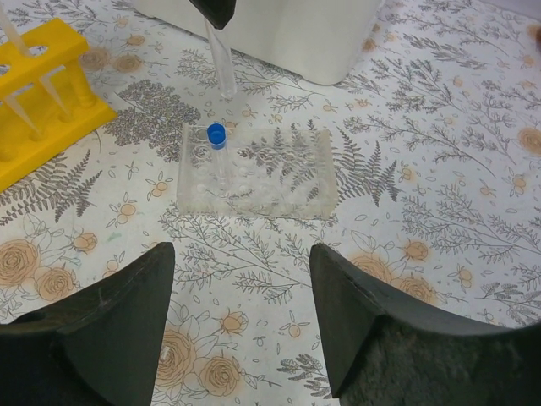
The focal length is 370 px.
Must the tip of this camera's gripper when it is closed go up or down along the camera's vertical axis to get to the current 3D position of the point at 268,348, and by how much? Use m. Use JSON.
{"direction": "down", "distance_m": 0.090}

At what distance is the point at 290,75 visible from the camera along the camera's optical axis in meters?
0.417

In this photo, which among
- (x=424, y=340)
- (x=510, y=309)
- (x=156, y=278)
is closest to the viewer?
(x=424, y=340)

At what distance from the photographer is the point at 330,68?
39.5cm

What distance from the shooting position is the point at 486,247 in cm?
34.4

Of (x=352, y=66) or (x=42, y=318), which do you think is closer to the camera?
(x=42, y=318)

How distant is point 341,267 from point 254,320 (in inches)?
7.34

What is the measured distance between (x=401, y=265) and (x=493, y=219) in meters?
0.111

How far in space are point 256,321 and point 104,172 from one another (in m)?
0.192

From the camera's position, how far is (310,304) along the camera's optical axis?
296mm

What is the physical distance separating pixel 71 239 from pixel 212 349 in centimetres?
14.8

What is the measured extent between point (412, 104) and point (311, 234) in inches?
8.18

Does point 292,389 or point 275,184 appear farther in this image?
point 275,184

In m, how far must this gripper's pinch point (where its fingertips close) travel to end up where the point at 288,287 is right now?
0.161

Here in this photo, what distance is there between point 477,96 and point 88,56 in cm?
44.6

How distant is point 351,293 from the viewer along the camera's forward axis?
0.094 metres

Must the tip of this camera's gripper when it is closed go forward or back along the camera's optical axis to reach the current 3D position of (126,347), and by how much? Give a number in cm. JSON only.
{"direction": "back", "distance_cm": 6.2}

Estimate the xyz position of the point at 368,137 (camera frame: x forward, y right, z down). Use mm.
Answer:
(388, 101, -68)

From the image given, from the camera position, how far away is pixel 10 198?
30.2 centimetres

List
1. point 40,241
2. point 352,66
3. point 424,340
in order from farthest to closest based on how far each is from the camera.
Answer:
1. point 352,66
2. point 40,241
3. point 424,340

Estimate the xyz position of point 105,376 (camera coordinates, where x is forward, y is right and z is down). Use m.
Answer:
(0.074, -0.035, 0.037)

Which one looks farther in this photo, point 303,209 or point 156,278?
point 303,209

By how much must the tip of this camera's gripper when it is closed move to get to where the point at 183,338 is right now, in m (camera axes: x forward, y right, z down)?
(0.120, -0.054, 0.082)

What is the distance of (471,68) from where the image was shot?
1.523 feet

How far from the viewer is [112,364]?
0.078 metres

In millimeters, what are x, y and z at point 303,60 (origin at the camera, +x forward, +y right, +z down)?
(394, 35, -152)

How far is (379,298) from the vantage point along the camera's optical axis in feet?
0.301
